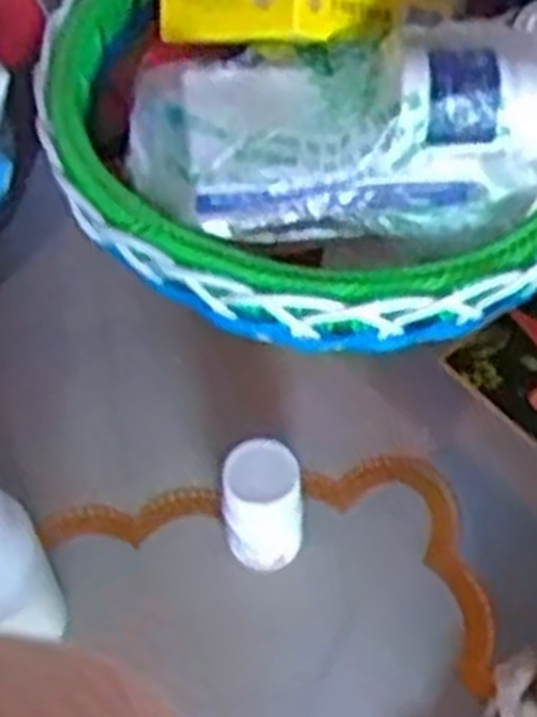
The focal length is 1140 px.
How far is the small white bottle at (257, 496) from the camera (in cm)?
47.8
